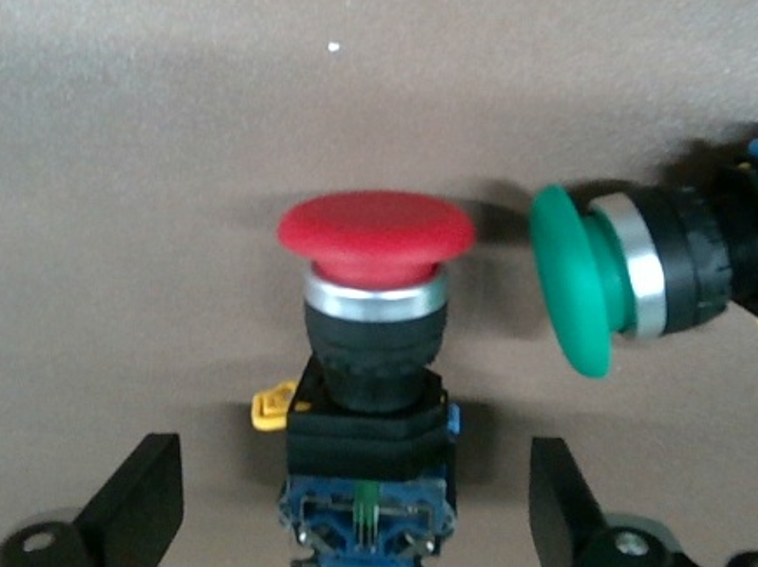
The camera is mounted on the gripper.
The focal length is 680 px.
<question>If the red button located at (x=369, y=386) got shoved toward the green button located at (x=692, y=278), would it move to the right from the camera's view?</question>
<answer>yes</answer>
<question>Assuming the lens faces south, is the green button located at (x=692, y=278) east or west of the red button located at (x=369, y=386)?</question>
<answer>west</answer>
